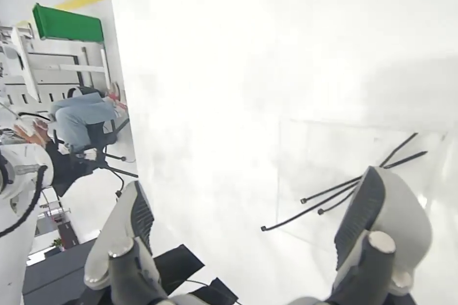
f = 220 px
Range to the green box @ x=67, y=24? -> 74.0in.
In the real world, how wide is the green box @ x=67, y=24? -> 9.6in.
